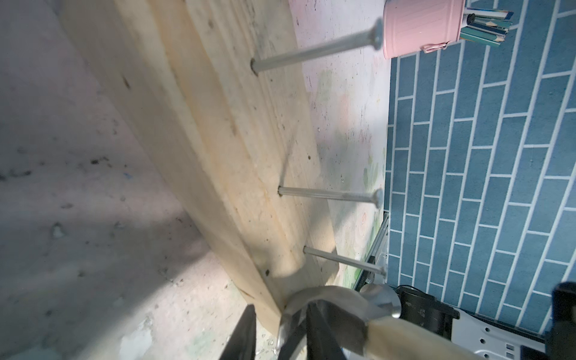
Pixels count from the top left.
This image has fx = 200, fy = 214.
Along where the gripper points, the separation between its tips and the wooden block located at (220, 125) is 1.1 centimeters.
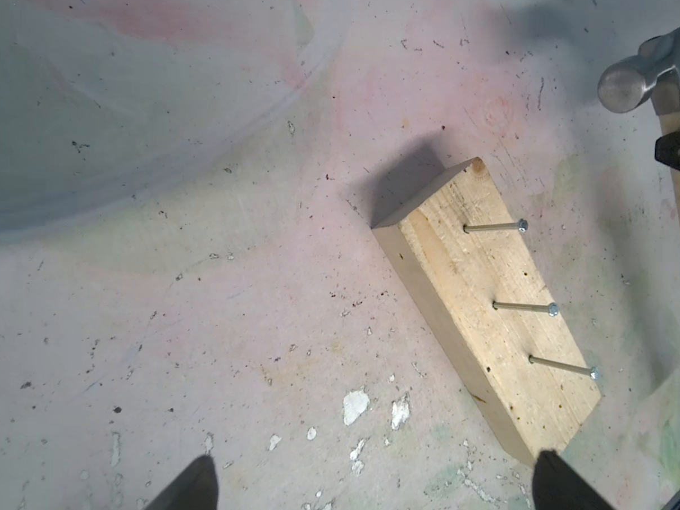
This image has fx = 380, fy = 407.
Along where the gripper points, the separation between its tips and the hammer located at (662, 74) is 19.0 centimeters.
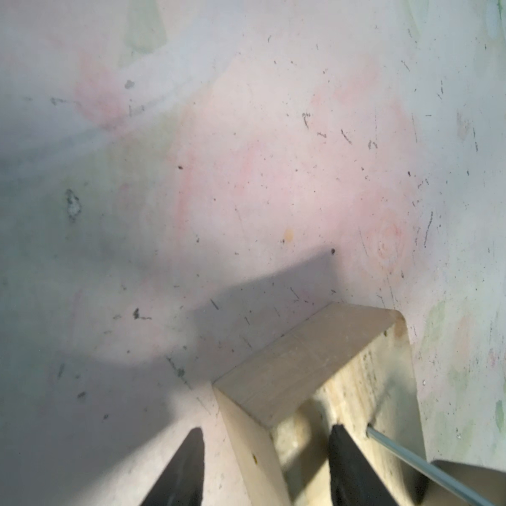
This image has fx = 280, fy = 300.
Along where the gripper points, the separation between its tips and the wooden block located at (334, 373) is 0.8 centimeters.
